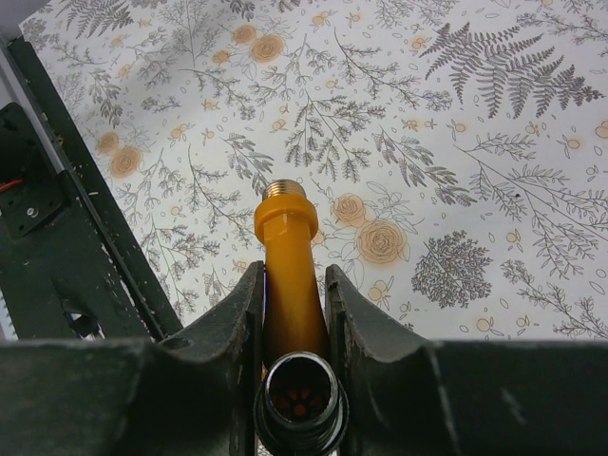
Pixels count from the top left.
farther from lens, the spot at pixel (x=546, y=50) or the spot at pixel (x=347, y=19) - the spot at pixel (x=347, y=19)
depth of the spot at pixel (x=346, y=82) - 37.4 centimeters
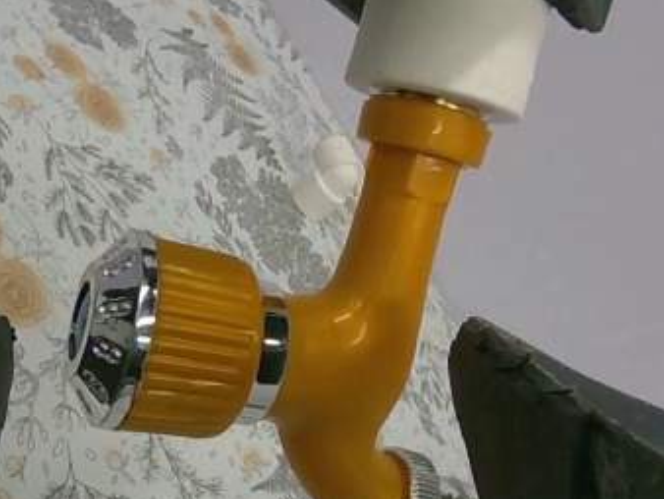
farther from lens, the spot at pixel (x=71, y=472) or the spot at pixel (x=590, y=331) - the spot at pixel (x=590, y=331)
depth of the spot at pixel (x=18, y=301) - 36.3 centimeters
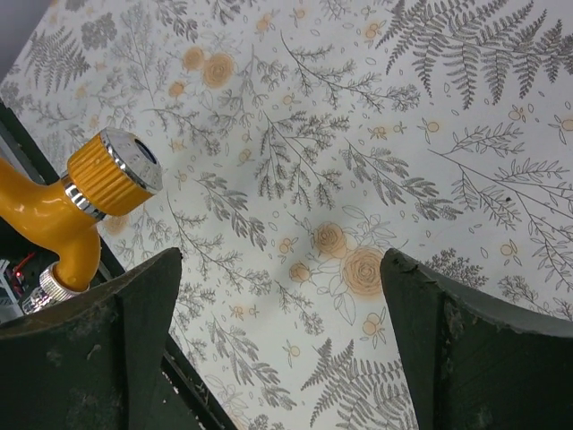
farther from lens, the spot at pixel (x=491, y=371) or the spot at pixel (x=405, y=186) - the spot at pixel (x=405, y=186)
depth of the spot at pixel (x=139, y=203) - 16.7 centimeters
